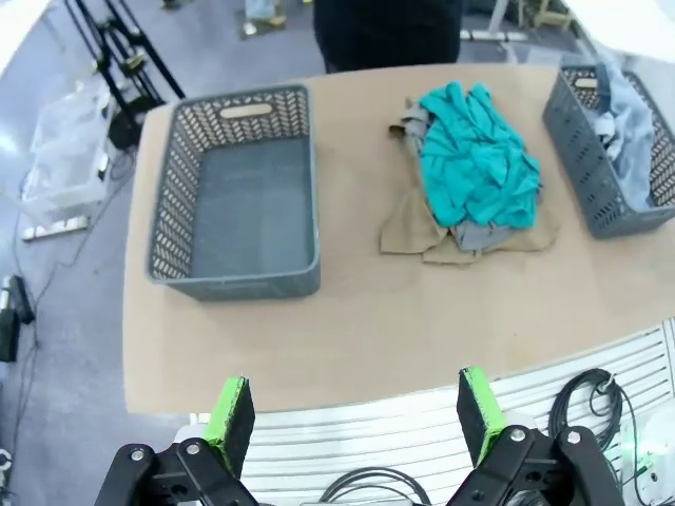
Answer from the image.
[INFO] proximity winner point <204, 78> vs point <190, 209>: Point <190, 209>.
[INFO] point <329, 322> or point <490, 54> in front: Point <329, 322>.
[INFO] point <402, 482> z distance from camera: 56 cm.
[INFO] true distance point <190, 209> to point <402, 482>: 58 cm.
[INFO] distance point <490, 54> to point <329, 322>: 203 cm.
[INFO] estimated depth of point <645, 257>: 54 cm.
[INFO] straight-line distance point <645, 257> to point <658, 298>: 8 cm.
